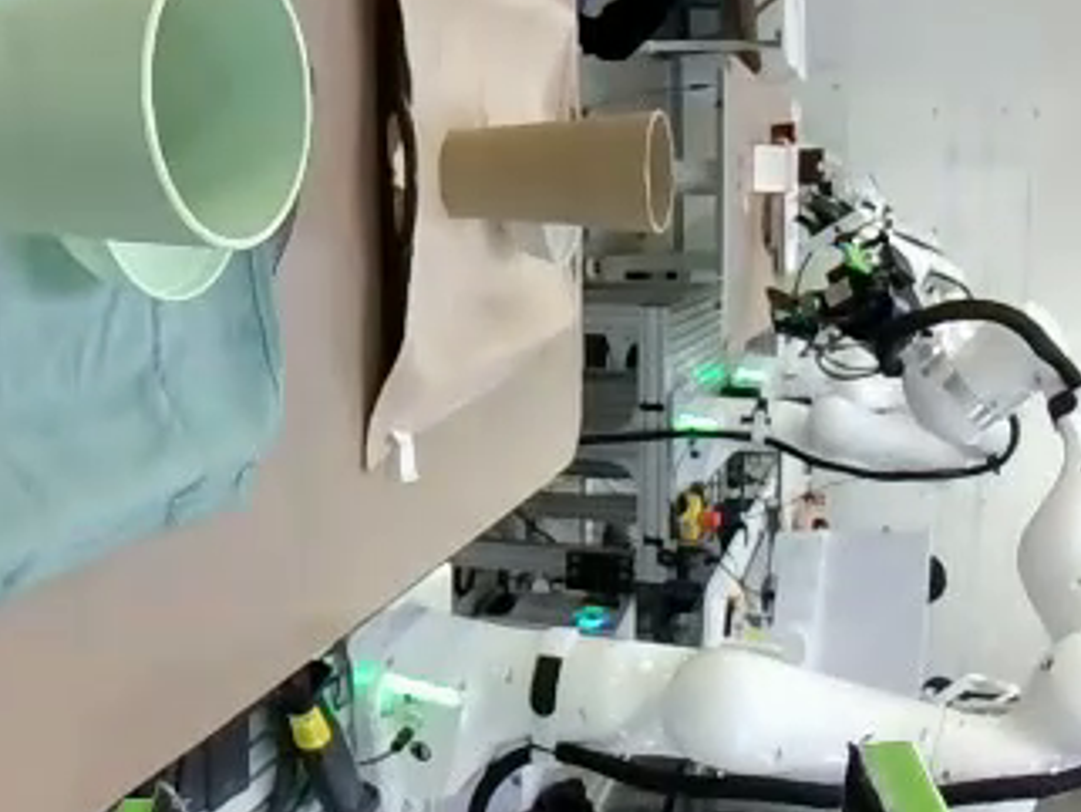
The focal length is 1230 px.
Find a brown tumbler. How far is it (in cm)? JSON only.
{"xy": [587, 170], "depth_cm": 82.0}
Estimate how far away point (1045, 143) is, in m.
4.651
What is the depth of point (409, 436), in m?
0.857
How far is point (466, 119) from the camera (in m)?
0.924
